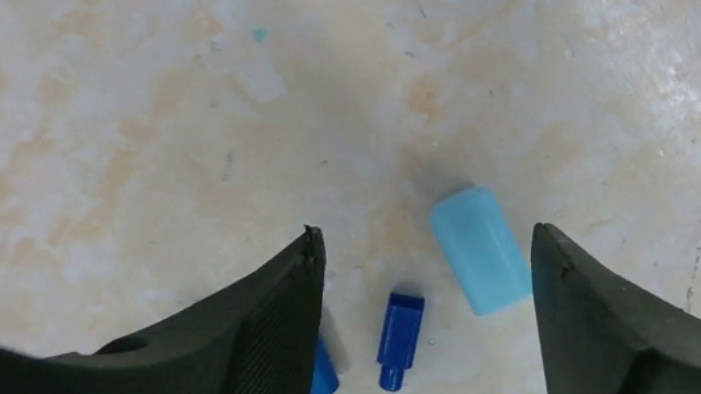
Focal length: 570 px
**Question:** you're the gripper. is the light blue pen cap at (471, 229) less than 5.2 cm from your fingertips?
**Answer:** yes

